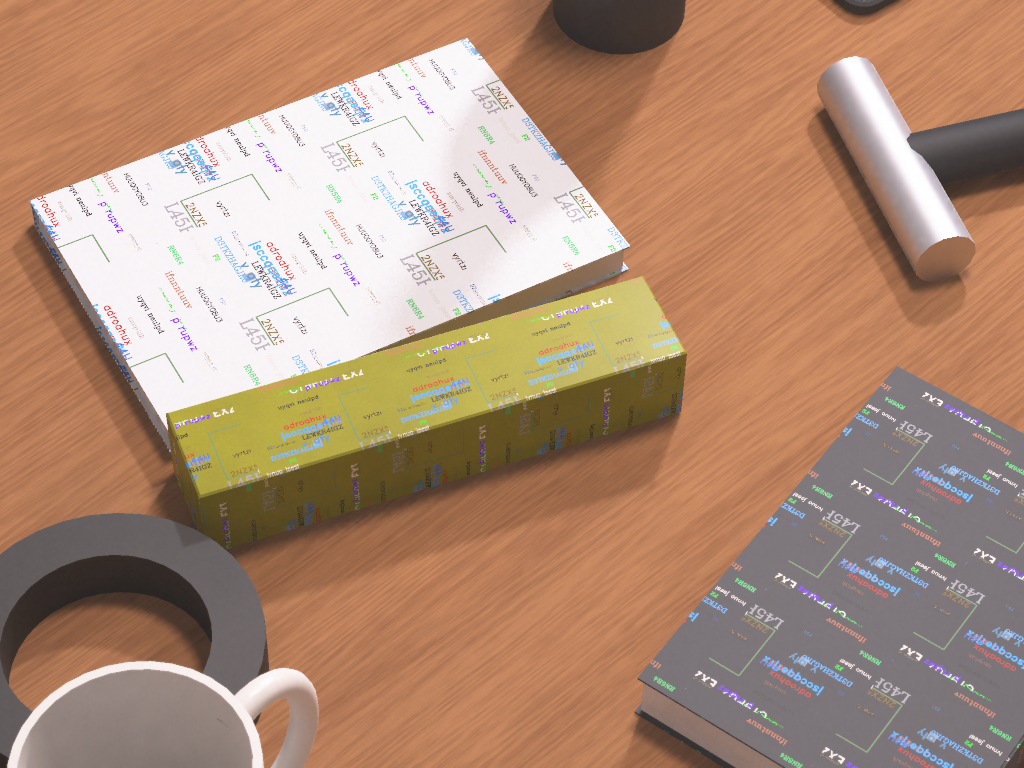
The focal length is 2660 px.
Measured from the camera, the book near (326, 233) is 109.6cm away.
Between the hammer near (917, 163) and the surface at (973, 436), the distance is 14.3cm.
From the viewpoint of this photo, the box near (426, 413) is 100.7cm away.
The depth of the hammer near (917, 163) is 111.0cm.
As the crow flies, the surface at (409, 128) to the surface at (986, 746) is 37.5cm.
